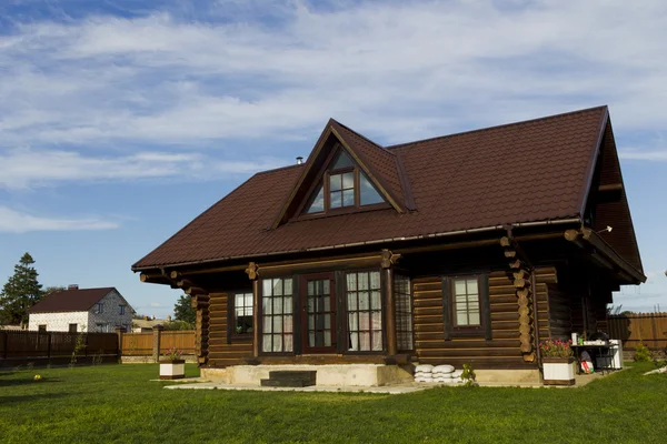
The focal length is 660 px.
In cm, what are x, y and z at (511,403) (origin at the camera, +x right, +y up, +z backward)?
(274, -279, -1010)

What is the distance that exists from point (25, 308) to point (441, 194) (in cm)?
6945

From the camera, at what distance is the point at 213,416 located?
936 cm

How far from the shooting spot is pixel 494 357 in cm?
1415

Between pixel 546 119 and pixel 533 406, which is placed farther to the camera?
pixel 546 119

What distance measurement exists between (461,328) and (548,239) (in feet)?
9.56

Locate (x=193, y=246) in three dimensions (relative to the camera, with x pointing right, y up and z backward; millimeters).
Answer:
(-3948, -708, -18594)

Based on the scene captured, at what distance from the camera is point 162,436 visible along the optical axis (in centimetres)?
805

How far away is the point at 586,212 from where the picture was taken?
17.1 meters

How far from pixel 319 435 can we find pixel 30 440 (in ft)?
11.6

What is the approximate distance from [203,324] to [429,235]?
7.96 metres

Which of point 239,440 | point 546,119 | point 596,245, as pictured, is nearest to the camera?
point 239,440

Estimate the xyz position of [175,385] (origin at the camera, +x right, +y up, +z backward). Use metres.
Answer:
(-3.62, -3.75, -15.02)

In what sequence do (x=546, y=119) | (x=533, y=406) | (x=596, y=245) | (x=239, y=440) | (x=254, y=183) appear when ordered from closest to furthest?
(x=239, y=440) → (x=533, y=406) → (x=596, y=245) → (x=546, y=119) → (x=254, y=183)

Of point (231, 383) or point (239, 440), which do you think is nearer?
point (239, 440)

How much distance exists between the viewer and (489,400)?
1062 cm

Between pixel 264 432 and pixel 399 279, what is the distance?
7406 millimetres

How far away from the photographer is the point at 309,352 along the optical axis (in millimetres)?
15523

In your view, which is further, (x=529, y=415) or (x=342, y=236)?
(x=342, y=236)

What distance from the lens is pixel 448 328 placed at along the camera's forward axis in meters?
14.7

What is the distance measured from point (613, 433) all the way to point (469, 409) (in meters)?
2.41

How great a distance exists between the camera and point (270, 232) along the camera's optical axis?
57.1 ft

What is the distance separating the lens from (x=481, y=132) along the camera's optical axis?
1856cm
